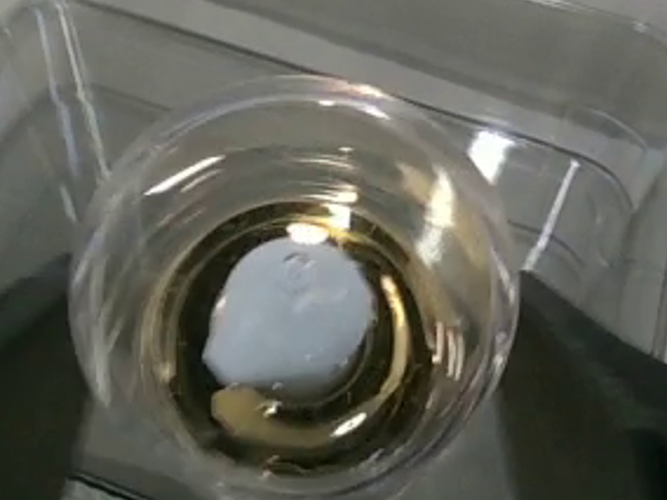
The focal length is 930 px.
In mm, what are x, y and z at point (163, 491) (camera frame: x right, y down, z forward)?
(-35, 50, 193)

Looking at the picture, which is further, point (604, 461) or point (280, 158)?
point (280, 158)

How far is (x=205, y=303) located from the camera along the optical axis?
0.456 ft

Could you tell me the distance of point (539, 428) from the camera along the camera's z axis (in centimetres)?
12.1

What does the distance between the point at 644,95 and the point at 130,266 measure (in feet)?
0.596

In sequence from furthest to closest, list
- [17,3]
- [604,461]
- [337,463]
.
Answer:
[17,3]
[337,463]
[604,461]

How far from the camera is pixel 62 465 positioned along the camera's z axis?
137 mm

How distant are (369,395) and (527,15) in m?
0.173

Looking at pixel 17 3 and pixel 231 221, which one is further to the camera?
pixel 17 3

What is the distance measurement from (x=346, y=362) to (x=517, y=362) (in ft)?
0.080

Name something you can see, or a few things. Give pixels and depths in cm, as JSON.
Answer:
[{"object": "bottle", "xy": [294, 318], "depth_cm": 13.4}, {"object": "box", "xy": [611, 83], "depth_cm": 27.5}]

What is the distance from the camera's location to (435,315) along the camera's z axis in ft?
0.450

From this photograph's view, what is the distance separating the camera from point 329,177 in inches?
5.56

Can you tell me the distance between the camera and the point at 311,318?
134 mm

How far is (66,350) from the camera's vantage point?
0.450 ft

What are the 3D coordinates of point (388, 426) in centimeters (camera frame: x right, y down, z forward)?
(0.8, 2.5, 13.7)

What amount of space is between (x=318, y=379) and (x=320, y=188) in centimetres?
2.9

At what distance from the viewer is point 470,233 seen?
13.7 centimetres
